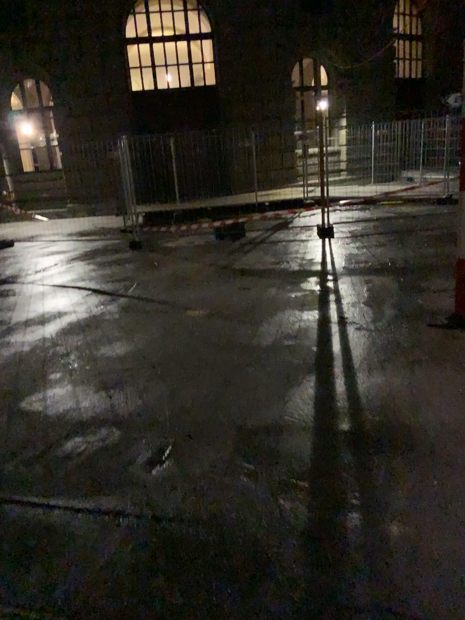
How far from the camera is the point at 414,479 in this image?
2.16 metres

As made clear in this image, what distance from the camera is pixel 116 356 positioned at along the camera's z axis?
383 cm

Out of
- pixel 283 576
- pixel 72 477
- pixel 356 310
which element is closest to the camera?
pixel 283 576

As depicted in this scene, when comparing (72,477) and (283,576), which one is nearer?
(283,576)

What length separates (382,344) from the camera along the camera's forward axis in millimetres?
3730

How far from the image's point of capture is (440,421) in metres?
2.60

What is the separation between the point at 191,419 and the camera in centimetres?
281

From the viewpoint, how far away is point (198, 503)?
2072mm

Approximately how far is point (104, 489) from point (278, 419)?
977mm

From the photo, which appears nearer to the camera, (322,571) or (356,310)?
(322,571)

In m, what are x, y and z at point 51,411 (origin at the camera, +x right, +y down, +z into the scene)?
(-1.05, 0.63, 2.99)

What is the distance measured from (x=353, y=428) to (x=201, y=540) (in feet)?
3.45

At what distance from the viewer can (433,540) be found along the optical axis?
181cm

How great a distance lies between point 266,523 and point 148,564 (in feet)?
1.49

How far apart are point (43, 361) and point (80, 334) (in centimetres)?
56

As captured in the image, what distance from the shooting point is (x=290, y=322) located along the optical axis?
173 inches

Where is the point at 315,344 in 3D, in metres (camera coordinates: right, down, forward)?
(0.62, 0.30, 3.86)

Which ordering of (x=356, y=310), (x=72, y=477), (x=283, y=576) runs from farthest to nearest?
(x=356, y=310) → (x=72, y=477) → (x=283, y=576)

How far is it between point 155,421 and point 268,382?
0.80 metres

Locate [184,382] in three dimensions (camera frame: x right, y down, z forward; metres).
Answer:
(-0.30, 0.51, 3.31)

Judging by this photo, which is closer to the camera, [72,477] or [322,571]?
[322,571]

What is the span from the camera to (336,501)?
2051 millimetres

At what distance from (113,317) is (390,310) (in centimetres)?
248
